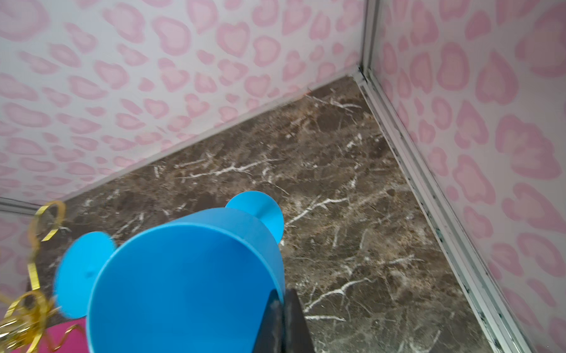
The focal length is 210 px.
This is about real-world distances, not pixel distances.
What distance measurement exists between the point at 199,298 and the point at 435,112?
1.614 ft

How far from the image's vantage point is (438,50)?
14.17 inches

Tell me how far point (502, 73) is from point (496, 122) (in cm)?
6.3

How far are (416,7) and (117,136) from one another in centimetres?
75.2

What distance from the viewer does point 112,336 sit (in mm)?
88

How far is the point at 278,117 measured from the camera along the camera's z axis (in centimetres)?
58.9

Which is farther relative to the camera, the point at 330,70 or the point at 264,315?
the point at 330,70

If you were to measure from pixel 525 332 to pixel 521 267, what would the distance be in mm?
124

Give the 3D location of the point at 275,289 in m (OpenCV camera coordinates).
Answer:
(-0.003, 0.045, 0.089)

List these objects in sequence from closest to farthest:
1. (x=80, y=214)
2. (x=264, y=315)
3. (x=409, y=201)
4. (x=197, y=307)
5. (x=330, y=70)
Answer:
(x=264, y=315) → (x=197, y=307) → (x=409, y=201) → (x=330, y=70) → (x=80, y=214)

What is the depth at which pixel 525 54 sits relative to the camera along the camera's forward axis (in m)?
0.243

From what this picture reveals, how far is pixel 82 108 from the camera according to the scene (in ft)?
1.633

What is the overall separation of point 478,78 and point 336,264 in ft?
1.210

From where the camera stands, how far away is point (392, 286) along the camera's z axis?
15.55 inches

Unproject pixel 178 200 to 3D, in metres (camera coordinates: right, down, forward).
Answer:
(-0.294, 0.065, 0.588)

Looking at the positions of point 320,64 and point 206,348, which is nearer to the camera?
point 206,348

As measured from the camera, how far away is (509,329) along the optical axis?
1.170ft

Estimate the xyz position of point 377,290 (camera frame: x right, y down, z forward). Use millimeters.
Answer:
(180, 204, 400)

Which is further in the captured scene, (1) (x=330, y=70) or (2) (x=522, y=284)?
(1) (x=330, y=70)

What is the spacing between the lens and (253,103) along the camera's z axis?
62.5 centimetres

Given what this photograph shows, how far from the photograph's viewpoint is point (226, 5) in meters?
0.406

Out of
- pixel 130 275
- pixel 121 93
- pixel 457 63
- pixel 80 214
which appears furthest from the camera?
pixel 80 214
